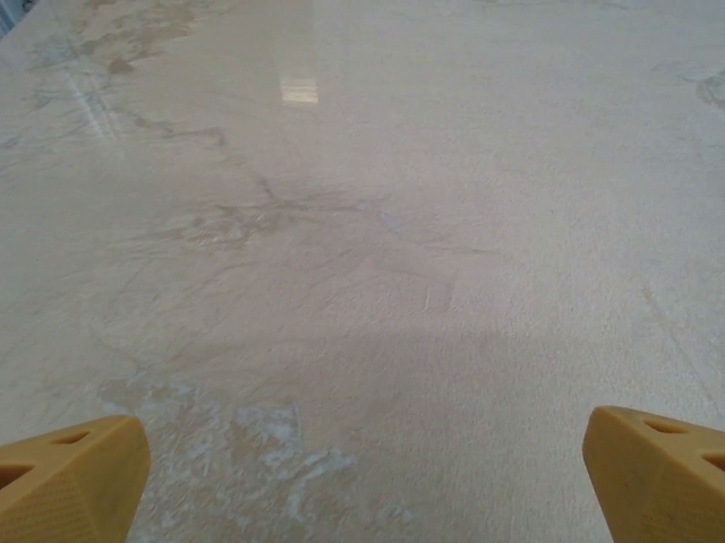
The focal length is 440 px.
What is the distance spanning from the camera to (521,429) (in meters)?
0.150

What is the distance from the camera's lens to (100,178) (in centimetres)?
22.0

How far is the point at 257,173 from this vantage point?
0.728 ft

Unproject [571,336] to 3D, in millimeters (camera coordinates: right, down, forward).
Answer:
(83, 26, 171)

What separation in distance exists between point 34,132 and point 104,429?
0.229m

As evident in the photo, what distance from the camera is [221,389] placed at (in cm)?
15.8

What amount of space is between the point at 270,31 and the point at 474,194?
19.6 centimetres

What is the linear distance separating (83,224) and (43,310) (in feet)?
0.150

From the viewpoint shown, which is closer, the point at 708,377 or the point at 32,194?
the point at 708,377

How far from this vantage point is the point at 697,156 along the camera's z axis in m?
0.232

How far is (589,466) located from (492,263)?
0.353ft

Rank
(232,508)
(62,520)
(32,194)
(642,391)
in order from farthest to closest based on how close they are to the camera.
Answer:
1. (32,194)
2. (642,391)
3. (232,508)
4. (62,520)

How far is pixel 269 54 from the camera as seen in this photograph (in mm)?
286

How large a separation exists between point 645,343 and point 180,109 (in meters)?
0.259

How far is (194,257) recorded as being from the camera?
7.56 inches

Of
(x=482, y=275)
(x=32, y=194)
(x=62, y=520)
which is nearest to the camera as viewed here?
(x=62, y=520)

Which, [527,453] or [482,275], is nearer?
[527,453]

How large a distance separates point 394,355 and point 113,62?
0.264 m

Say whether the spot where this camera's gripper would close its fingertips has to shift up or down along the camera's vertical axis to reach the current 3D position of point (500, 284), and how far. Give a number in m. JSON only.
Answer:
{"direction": "up", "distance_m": 0.028}

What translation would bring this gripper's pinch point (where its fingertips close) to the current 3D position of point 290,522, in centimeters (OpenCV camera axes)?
(-2.1, 4.3, 4.0)

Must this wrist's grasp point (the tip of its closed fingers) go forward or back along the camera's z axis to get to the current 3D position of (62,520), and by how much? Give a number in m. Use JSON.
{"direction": "back", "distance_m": 0.024}

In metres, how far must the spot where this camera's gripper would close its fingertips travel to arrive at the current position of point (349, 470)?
0.058

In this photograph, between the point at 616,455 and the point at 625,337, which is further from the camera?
the point at 625,337

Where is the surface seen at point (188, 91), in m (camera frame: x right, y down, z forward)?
(-0.102, -0.107, 0.263)

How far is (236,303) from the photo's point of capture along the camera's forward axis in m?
0.179

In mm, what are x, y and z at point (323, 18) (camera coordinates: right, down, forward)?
(-25, -180, 315)

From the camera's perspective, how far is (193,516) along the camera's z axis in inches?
5.30
